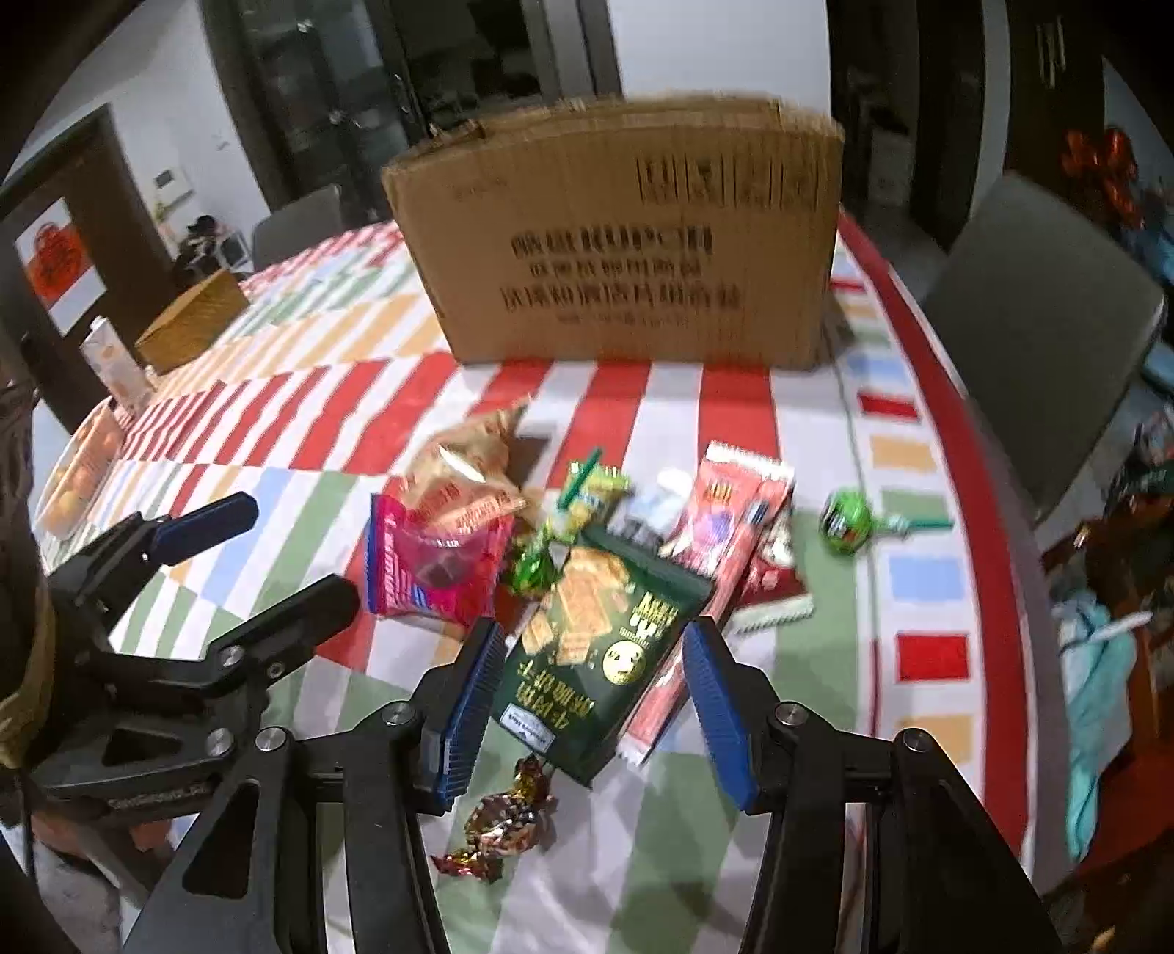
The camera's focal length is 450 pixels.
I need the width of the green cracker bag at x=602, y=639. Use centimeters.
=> 4.7 cm
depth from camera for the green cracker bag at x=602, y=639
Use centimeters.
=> 14.9 cm
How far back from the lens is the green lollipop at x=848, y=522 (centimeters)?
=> 16.3 cm
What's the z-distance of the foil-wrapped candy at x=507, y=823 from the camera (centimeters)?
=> 12.6 cm
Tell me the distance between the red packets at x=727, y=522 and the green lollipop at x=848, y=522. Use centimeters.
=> 5.3 cm
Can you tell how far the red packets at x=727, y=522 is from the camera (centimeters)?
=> 16.6 cm
